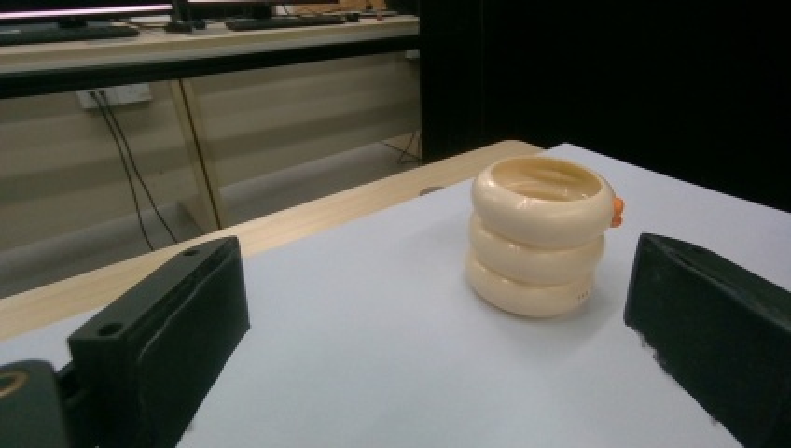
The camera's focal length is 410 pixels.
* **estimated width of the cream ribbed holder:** 0.10 m.
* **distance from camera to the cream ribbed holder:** 0.26 m.
